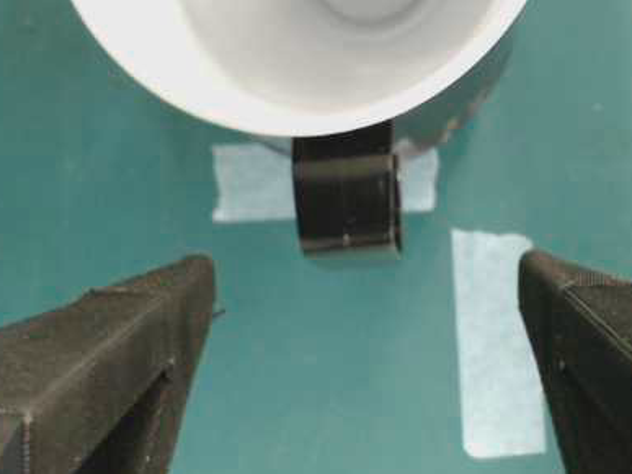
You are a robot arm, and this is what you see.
Find how much deeper the spot at pixel x=61, y=128 is than the spot at pixel x=147, y=355 in this image. Use centimeters. Roughly is fine.

Roughly 12 cm farther from the camera.

Is the distance from the camera to the spot at pixel x=520, y=420 smaller than the distance from the camera to the spot at pixel x=316, y=162? (Y/N)

N.

For this image, determine the depth of the spot at pixel x=425, y=313. Use centimeters. Roughly is fine.

The depth is 23 cm.

What's the z-distance of the spot at pixel x=74, y=291 from the camera, in centimeters? Roughly is fine.

Roughly 24 cm.

Camera-to-spot at pixel x=458, y=93 range, in centimeters? Roughly is fine.

About 23 cm.

Based on this photo, what's the distance between the spot at pixel x=458, y=93 and the spot at pixel x=316, y=162, in centimeters? Roughly is fine.

Around 6 cm.

